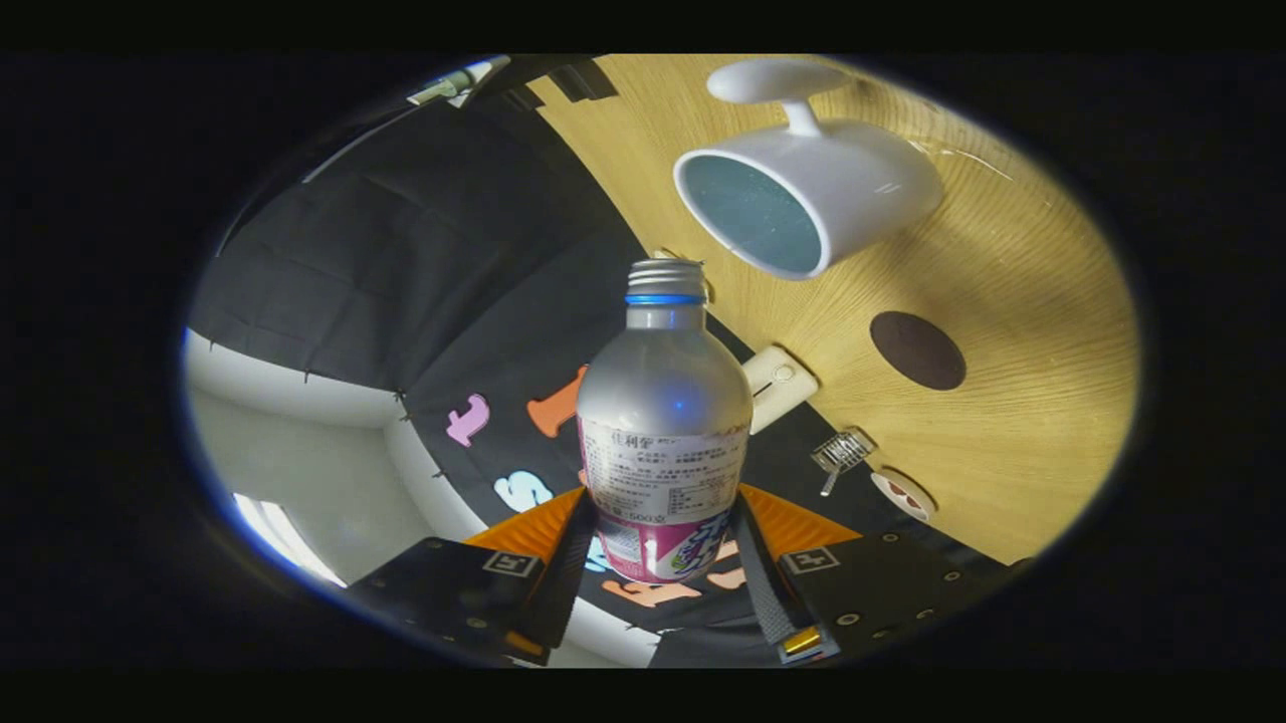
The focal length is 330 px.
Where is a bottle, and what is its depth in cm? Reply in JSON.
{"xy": [663, 400], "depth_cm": 9.4}
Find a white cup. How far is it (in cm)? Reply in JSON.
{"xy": [801, 189], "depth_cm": 6.6}
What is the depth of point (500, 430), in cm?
98.8
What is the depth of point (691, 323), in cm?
10.5
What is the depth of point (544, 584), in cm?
7.0
